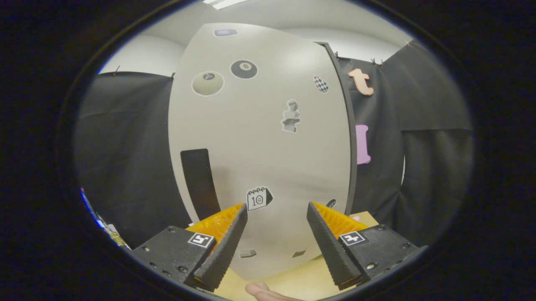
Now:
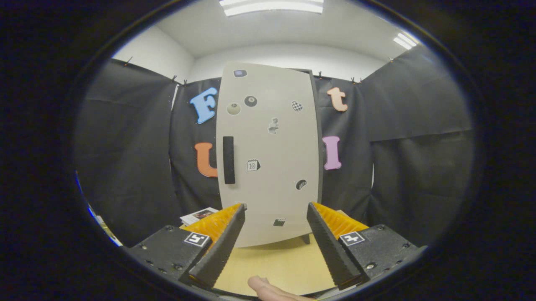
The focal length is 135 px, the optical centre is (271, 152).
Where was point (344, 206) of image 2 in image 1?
[370, 204]
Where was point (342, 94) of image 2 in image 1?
[366, 76]
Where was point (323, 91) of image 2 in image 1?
[344, 73]
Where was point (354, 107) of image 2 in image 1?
[381, 91]
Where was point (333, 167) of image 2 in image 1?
[362, 161]
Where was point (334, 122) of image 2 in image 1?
[361, 108]
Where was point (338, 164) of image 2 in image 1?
[367, 158]
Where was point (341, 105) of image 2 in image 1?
[366, 89]
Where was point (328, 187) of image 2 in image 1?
[357, 185]
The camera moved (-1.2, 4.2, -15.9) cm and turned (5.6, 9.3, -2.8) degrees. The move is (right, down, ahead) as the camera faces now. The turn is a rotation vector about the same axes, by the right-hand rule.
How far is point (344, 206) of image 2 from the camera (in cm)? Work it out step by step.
Same point in image 1: (370, 204)
Lens distortion: too large to triangulate
Depth by eye ≈ 99.9 cm
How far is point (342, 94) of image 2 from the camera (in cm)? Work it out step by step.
Same point in image 1: (366, 76)
Lens distortion: too large to triangulate
Depth by eye ≈ 97.4 cm
